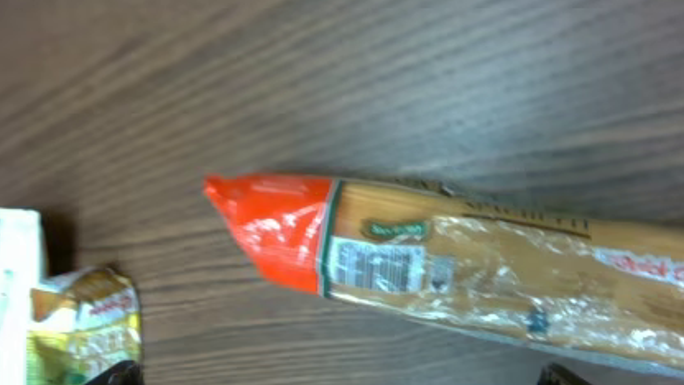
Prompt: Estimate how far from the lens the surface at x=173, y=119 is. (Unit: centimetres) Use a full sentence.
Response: The surface at x=173, y=119 lies at roughly 33.3 centimetres from the camera.

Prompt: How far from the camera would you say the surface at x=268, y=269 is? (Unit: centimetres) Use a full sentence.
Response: In this image, the depth of the surface at x=268, y=269 is roughly 26.4 centimetres.

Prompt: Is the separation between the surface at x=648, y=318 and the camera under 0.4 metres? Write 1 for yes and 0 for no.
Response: 1

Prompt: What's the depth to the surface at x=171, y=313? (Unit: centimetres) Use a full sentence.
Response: The surface at x=171, y=313 sits 34.0 centimetres from the camera.

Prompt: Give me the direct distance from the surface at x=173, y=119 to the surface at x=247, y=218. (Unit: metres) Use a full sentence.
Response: From the surface at x=173, y=119 to the surface at x=247, y=218 it is 0.113 metres.

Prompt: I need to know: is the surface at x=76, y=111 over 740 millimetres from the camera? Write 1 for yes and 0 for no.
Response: 0

